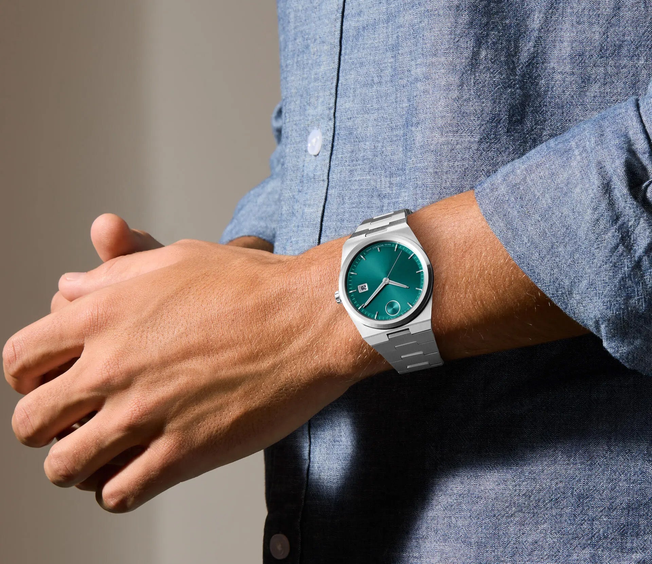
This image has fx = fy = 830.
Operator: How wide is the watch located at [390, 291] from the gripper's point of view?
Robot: Best guess: 1.6 inches.
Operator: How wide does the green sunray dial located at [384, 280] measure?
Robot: Close to 1.3 inches.
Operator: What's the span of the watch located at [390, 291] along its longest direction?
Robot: I make the watch located at [390, 291] about 2.6 inches.
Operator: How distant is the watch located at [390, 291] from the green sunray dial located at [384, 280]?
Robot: 0.2 inches
